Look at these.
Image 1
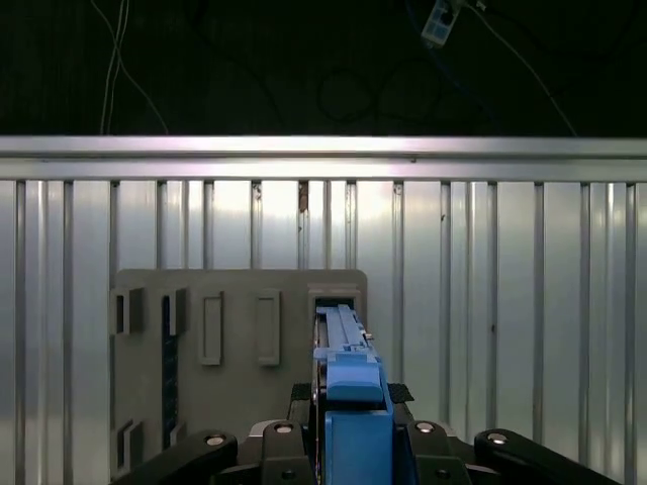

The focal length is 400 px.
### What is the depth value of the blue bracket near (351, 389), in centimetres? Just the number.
12.8

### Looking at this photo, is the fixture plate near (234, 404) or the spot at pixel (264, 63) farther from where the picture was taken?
spot at pixel (264, 63)

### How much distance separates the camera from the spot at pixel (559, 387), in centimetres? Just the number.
33.9

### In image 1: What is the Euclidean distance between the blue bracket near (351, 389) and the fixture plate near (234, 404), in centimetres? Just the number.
23.1

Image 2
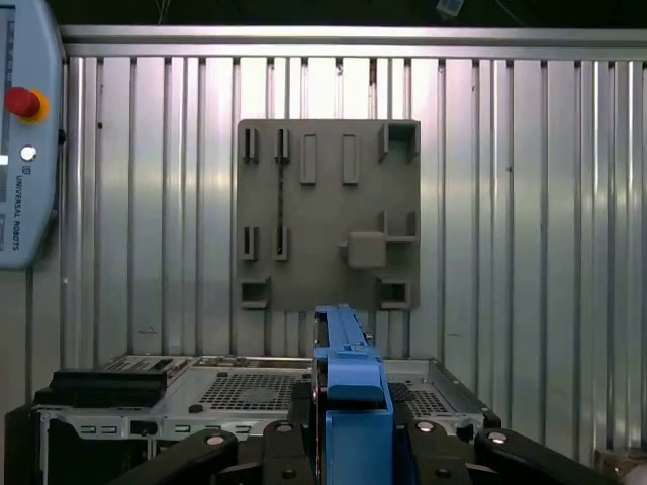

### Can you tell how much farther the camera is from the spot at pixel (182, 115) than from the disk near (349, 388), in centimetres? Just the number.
33.9

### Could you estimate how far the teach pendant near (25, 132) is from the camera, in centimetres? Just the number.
42.5

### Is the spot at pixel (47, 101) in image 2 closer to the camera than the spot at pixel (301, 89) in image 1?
Yes

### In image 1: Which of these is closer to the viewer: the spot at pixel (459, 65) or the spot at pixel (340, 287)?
spot at pixel (340, 287)

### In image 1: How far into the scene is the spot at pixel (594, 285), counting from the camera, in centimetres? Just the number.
34.0

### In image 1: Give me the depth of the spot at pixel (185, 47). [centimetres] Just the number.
117.5

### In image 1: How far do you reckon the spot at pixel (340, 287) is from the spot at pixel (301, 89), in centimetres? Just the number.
98.5

